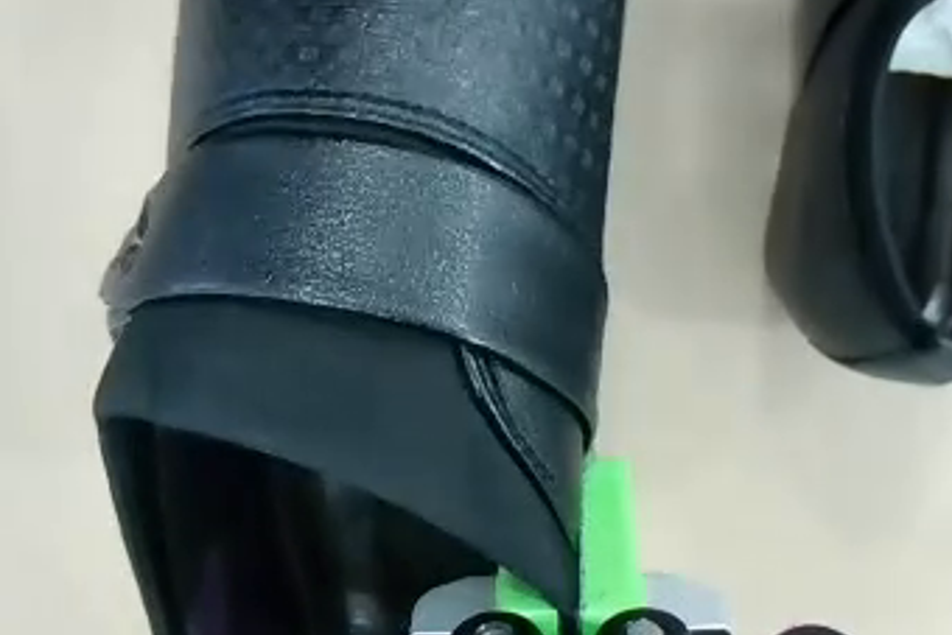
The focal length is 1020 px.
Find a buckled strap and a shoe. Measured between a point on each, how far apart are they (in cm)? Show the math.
Buckled strap: at (317, 222), depth ≈ 11.8 cm
Shoe: at (914, 180), depth ≈ 31.2 cm
Gap across the image ≈ 14.3 cm
Depth gap = 31.2 − 11.8 = 19.4 cm
Distance = √(gap across the image² + depth gap²) = √(14.3² + 19.4²) = 24.1 cm
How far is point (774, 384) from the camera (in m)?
0.35
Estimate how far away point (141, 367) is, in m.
0.12
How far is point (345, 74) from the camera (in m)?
0.12
